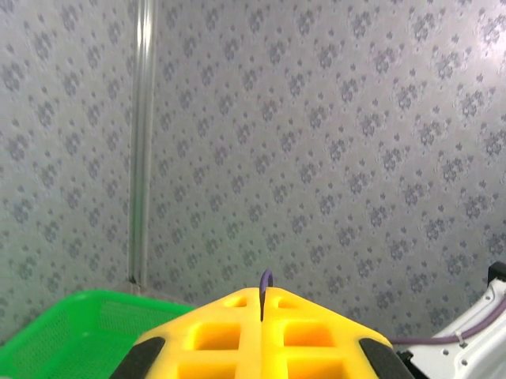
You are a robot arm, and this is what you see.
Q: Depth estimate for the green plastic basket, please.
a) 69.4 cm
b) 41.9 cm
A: a
